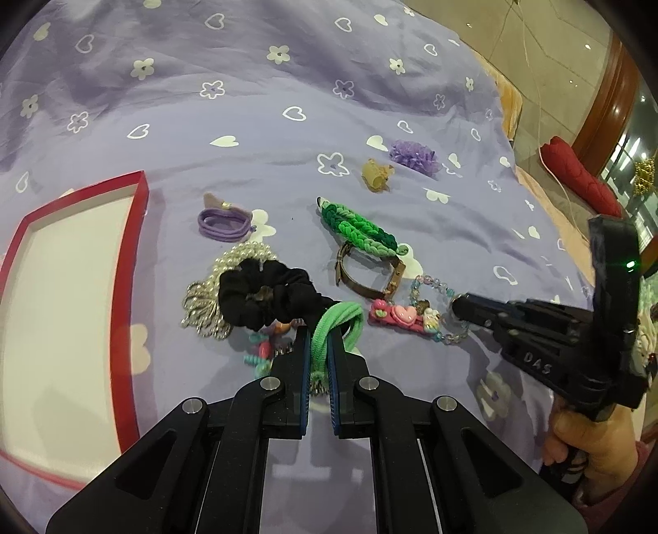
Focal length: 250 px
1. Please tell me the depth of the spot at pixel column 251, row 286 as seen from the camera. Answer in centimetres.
That's 13 centimetres.
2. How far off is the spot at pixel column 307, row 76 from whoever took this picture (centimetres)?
Maybe 37 centimetres.
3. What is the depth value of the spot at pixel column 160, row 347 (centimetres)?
About 15 centimetres.
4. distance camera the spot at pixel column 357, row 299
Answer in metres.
Roughly 0.20 metres.
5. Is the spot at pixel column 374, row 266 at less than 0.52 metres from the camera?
yes
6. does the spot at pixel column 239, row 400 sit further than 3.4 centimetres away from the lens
yes
